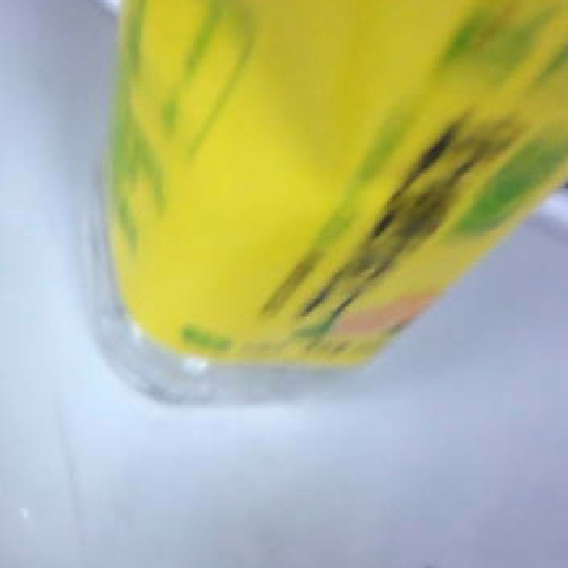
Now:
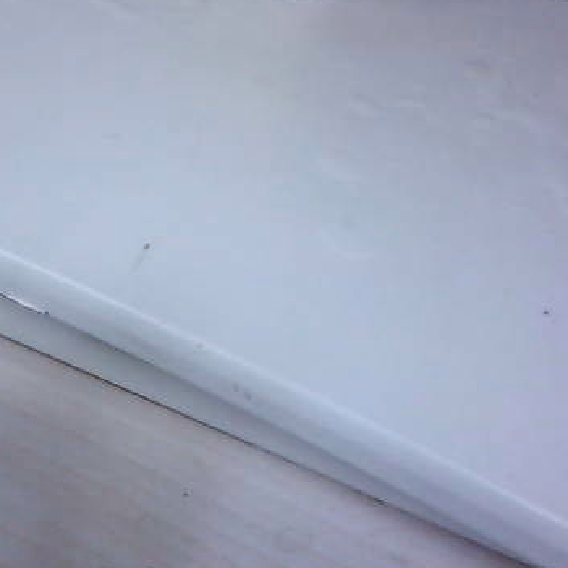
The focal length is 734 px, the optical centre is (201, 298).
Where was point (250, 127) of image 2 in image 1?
out of view
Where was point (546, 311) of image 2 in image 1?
out of view
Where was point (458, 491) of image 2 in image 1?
out of view
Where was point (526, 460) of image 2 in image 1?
out of view
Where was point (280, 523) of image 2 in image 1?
out of view
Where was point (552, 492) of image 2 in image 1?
out of view
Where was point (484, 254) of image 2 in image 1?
out of view
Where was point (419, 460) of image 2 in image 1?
out of view
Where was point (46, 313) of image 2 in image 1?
out of view
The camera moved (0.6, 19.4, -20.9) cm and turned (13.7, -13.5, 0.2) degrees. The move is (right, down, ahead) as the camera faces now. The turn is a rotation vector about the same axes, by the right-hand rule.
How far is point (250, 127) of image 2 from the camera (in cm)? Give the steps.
Same point in image 1: out of view, so can't triangulate
Depth: about 25.2 cm
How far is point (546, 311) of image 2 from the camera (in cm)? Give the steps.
Same point in image 1: out of view, so can't triangulate
Depth: about 20.0 cm
